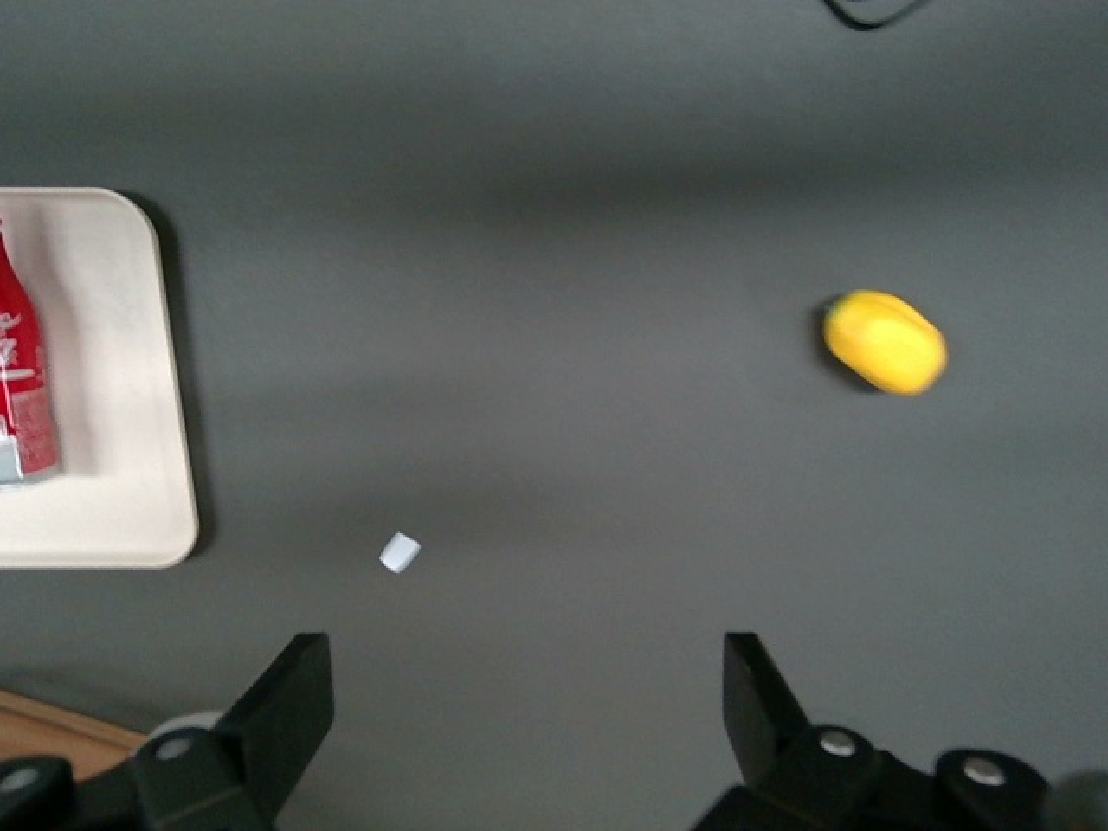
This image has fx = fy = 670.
Report the depth value at the tray. Report lengths in mm. Roughly is fine.
485mm.
Please tell me the depth of the bottle as seen from the camera. Report lengths in mm. Roughly is fine.
432mm.
How far away does the yellow lemon sit from the point where this was shot? Report lengths in mm. Roughly is fine.
419mm.
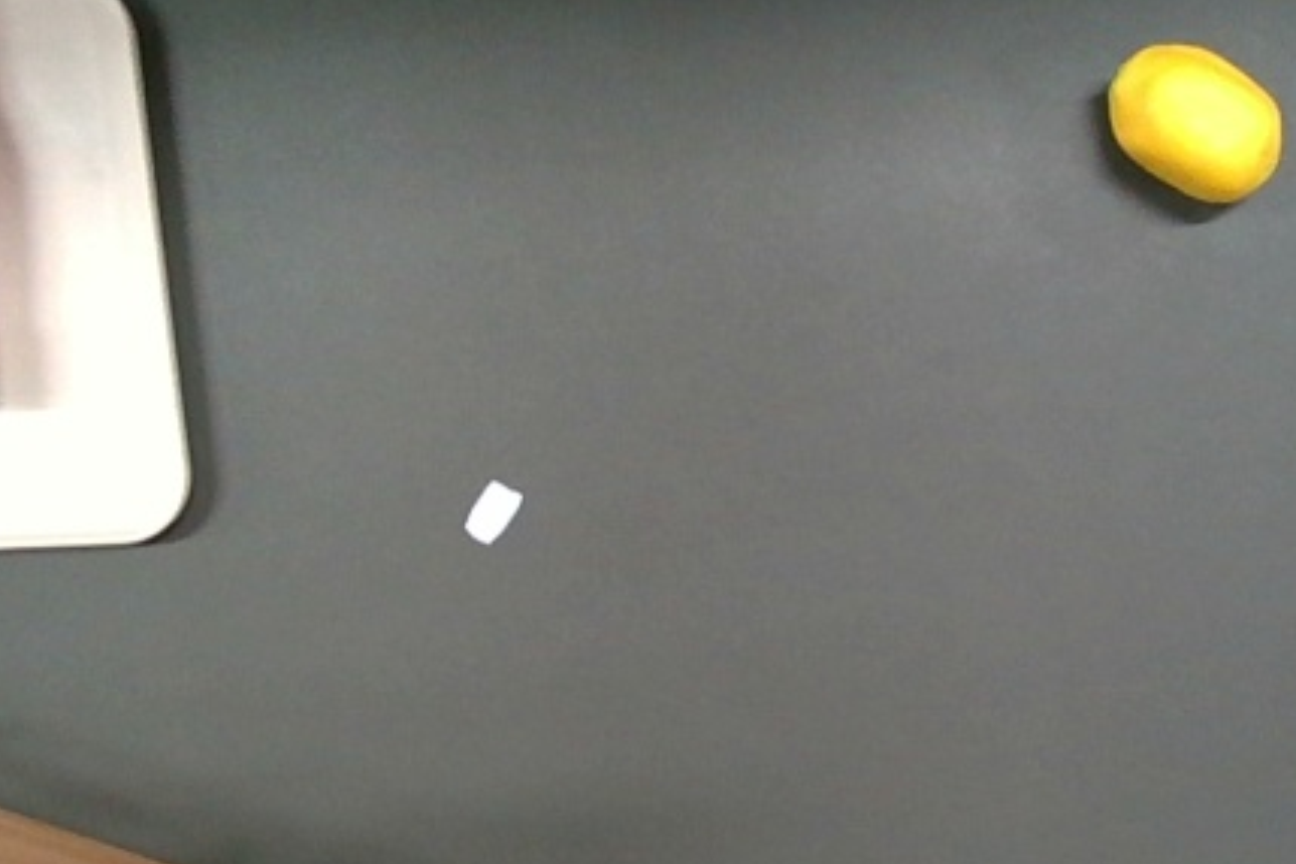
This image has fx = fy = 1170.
Report the depth value at the tray. Report lengths in mm. Roughly is fine.
563mm.
Please tell me the depth of the yellow lemon as seen from the camera. Report lengths in mm. Roughly is fine.
498mm.
